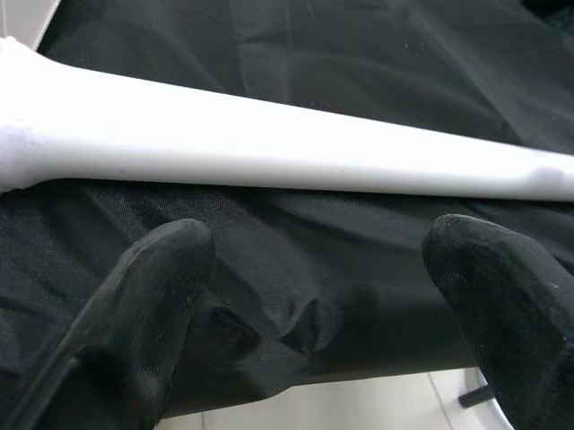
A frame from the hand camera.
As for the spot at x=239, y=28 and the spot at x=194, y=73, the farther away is the spot at x=239, y=28.
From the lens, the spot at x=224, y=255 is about twelve centimetres away.
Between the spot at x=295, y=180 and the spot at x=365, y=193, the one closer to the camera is the spot at x=295, y=180.
